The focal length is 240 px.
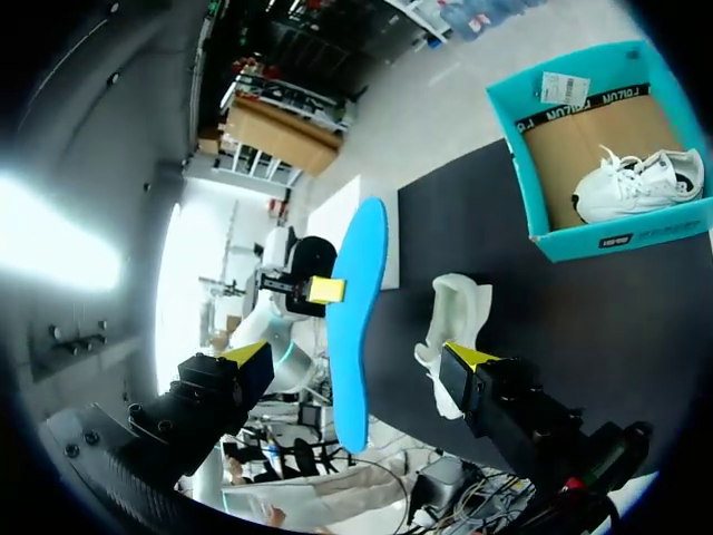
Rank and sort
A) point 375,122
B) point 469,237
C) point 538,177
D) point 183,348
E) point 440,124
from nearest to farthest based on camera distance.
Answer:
1. point 538,177
2. point 469,237
3. point 440,124
4. point 375,122
5. point 183,348

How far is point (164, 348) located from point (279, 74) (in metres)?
5.244

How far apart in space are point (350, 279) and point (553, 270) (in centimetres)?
35.4

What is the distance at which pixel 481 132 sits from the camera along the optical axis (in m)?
1.273

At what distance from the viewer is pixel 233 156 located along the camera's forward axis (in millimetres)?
4287

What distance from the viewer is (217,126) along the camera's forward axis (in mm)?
3533

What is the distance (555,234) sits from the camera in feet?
0.645

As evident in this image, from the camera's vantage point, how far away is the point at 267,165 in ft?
14.628

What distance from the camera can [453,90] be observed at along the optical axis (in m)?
1.491

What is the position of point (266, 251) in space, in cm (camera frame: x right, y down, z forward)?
(-78.8, -10.1, 192.6)

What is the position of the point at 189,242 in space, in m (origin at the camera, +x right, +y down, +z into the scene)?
(-3.384, -0.414, 3.863)

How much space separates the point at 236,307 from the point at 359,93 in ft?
14.126

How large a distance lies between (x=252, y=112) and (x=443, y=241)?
3306mm

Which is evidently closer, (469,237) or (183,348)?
(469,237)

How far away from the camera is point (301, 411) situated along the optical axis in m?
1.795

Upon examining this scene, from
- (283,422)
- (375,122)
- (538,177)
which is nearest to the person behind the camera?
(538,177)

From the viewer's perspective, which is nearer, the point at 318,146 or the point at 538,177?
the point at 538,177

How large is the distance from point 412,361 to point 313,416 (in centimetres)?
175.3

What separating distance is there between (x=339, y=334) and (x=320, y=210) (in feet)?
2.245

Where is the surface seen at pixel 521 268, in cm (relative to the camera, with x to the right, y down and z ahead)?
(30.1, 0.9, 36.0)

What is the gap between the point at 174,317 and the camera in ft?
11.623

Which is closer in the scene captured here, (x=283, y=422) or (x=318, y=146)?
(x=283, y=422)

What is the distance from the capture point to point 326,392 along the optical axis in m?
2.136
